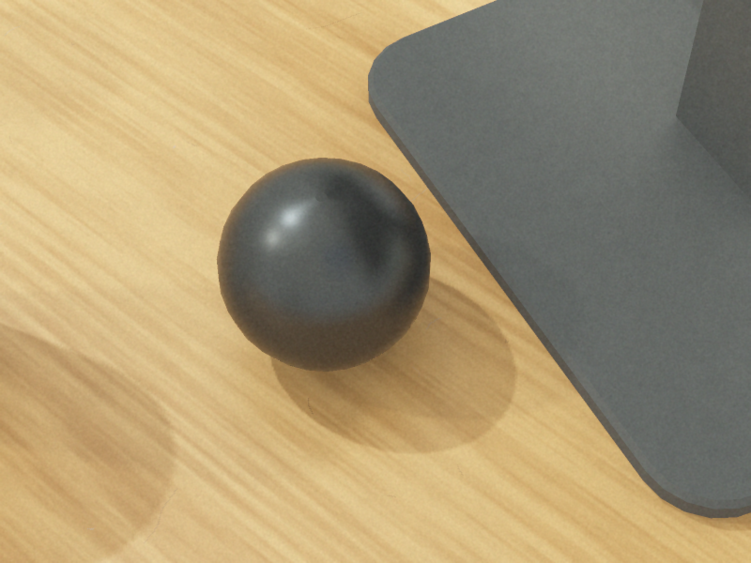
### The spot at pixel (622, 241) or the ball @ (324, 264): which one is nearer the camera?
ball @ (324, 264)

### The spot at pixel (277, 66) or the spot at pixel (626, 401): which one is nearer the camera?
spot at pixel (626, 401)

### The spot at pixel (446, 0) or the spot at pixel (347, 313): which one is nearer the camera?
spot at pixel (347, 313)

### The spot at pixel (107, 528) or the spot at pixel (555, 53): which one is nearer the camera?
spot at pixel (107, 528)

